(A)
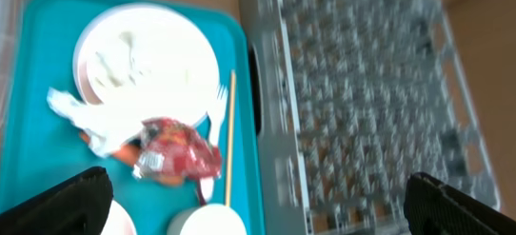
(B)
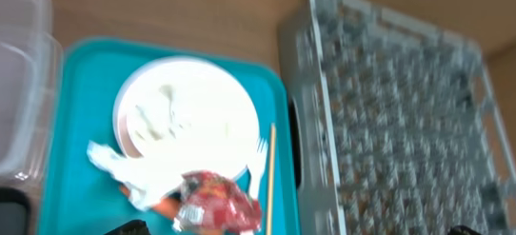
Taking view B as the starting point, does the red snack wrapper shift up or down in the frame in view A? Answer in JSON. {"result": "up"}
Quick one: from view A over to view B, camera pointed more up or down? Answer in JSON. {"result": "up"}
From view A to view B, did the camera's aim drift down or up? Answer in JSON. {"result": "up"}
